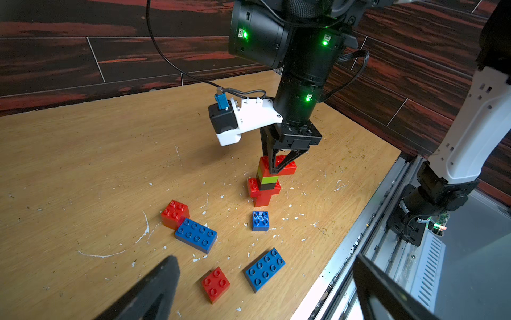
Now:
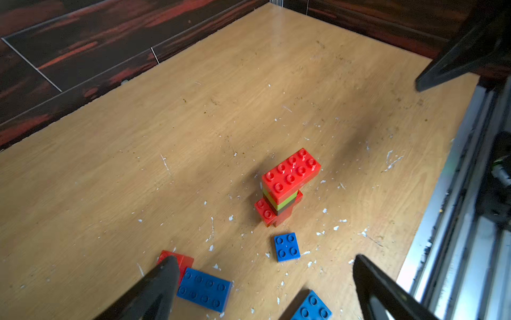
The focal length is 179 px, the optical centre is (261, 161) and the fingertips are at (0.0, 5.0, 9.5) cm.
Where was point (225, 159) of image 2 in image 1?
[224, 159]
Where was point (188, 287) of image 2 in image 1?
[185, 229]
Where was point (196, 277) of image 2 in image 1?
[192, 224]
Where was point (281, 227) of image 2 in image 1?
[258, 209]
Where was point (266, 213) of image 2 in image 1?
[253, 186]
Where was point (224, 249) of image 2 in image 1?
[214, 215]
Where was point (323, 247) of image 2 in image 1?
[285, 228]
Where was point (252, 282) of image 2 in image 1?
[231, 239]
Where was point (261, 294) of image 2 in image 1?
[236, 248]
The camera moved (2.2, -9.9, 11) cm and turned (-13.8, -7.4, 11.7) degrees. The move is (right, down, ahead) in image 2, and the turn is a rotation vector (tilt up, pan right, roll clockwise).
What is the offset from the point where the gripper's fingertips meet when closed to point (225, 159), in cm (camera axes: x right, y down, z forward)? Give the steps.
In image 1: (224, 159)
Lens distortion: small
With the camera's turn undone = (224, 159) rotated by (13.8, 7.4, -11.7) degrees = (243, 121)
Disparity in y = 121 − 159 = -38 px
Pixels from centre = 121 − 161 = -40 px
Depth = (focal length × move down − pixels from centre × move ahead) / disparity = (179 × (-9.9) − (-40) × 11) / (-38) = (-1772.1 − (-440)) / (-38) = -1332.1 / (-38) = 35.1 cm
Right of the camera ≈ -6.9 cm
Down from the camera ≈ -0.3 cm
Offset = (right, down, depth) − fingertips = (-6.9, -0.3, 35.1) − (0.0, 5.0, 9.5) = (-6.9, -5.3, 25.6) cm
Between the fingers? no
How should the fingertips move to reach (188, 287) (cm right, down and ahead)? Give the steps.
In image 1: (185, 229)
Lens distortion: small
With the camera's turn undone = (185, 229) rotated by (13.8, 7.4, -11.7) degrees = (224, 192)
Disparity in y = 192 − 287 = -95 px
Pixels from centre = 192 − 161 = 31 px
Depth = (focal length × move down − pixels from centre × move ahead) / disparity = (179 × (-9.9) − 31 × 11) / (-95) = (-1772.1 − 341) / (-95) = -2113.1 / (-95) = 22.2 cm
Right of the camera ≈ -9.0 cm
Down from the camera ≈ 14.6 cm
Offset = (right, down, depth) − fingertips = (-9.0, 14.6, 22.2) − (0.0, 5.0, 9.5) = (-9.0, 9.6, 12.7) cm
Between the fingers? no
